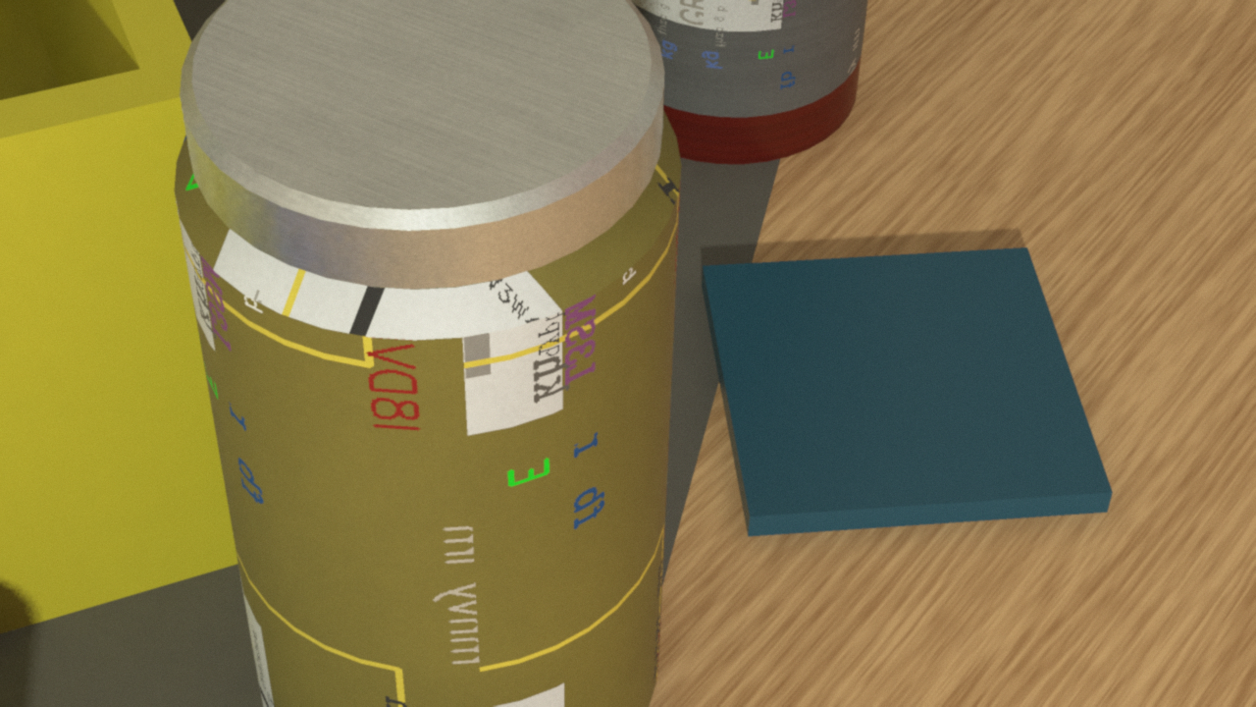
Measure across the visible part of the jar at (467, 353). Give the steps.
Real size ~ 7.4 cm
Edge pixels: (202, 353), (672, 353)
Apparent size = 672 - 202 = 470 px
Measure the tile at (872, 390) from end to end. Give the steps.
Real size ~ 7.8 cm
Edge pixels: (723, 401), (1072, 377)
Apparent size = sqrt((1072 - 723)**2 + (401 - 377)**2) = 350 px
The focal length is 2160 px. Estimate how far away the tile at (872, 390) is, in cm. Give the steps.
Distance from the camera = focal length * real size / apparent size = 2160 * 7.8 / 350 = 48.1 cm
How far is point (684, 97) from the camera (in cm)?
52.6
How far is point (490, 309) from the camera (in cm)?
30.8
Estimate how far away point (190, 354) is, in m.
0.40
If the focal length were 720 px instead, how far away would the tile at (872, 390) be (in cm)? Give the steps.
Distance from the camera = focal length * real size / apparent size = 720 * 7.8 / 350 = 16.0 cm
